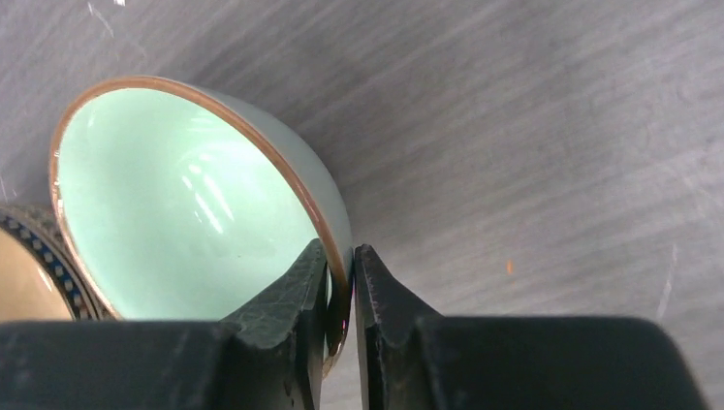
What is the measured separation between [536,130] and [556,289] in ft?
0.207

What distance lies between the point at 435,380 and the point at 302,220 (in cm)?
13.6

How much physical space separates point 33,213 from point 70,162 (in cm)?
6.0

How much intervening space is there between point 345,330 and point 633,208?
11.0cm

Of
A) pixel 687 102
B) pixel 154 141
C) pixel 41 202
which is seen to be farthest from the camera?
pixel 41 202

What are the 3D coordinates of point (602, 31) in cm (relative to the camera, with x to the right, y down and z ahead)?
(7.8, -5.6, 13.7)

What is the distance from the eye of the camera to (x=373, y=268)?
0.114 metres

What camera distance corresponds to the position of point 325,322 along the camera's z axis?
11.8cm

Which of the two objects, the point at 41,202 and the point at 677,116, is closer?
the point at 677,116

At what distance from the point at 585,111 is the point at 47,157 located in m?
0.271

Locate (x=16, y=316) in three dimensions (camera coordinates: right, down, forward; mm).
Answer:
(-160, 52, 188)

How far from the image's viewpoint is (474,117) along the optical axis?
157 mm

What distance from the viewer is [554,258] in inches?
6.40

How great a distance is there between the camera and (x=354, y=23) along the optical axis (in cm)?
15.9

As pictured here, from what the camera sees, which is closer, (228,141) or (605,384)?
(605,384)

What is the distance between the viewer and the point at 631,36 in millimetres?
135

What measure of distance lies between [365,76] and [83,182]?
0.375 ft

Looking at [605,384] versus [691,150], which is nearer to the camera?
[605,384]

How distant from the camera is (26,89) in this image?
0.726 ft

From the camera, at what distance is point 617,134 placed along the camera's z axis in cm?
14.4

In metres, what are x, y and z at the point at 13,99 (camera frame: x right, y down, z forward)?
(-0.196, -0.059, 0.227)

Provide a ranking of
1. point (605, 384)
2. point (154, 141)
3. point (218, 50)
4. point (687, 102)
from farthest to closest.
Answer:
point (218, 50)
point (154, 141)
point (687, 102)
point (605, 384)

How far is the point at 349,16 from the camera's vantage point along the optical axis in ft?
0.522
